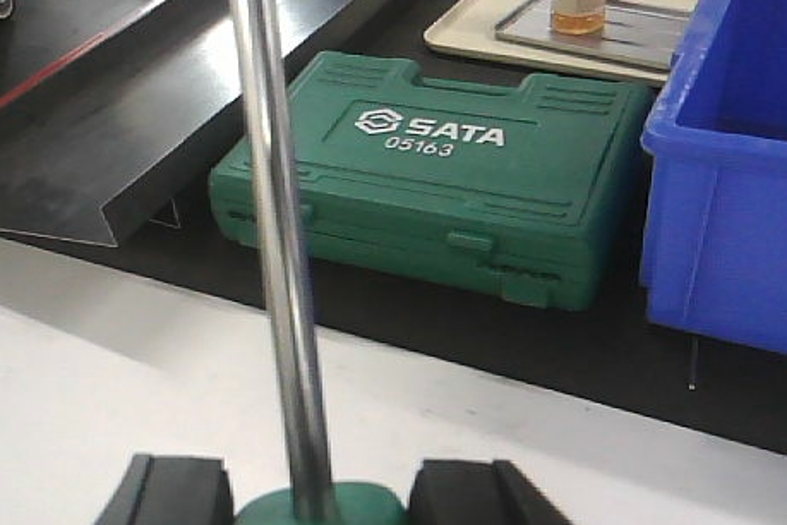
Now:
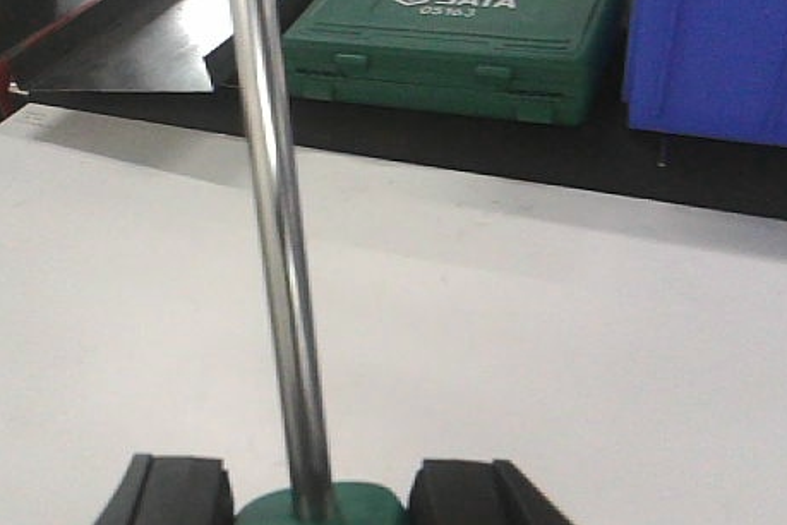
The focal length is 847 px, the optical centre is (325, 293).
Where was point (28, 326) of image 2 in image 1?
out of view
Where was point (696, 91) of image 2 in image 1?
[738, 292]
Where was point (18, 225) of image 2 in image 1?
out of view
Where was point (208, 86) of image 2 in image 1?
[110, 238]
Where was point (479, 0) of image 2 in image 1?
[459, 131]
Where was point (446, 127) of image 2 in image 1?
[413, 297]
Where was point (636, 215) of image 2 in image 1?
[654, 448]
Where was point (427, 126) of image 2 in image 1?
[390, 292]
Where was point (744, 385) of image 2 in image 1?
out of view
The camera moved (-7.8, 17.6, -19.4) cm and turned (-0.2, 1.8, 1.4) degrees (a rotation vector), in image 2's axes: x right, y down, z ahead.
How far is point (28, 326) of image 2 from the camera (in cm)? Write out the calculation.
Same point in image 1: out of view, so can't triangulate
Depth ~ 77.4 cm
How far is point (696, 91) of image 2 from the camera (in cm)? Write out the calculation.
Same point in image 1: (738, 292)
Lens distortion: small
Without the rotation = (738, 292) rotated by (0.2, -1.8, -1.4) degrees = (705, 279)
Shift in y = 279 - 91 = 188 px
Pixels from centre = 279 - 293 = -14 px
Depth = (focal length * move down - pixels from centre * move ahead) / shift = (847 * 17.6 - (-14) * (-19.4)) / 188 = (14907.2 - 271.6) / 188 = 14635.6 / 188 = 77.8 cm
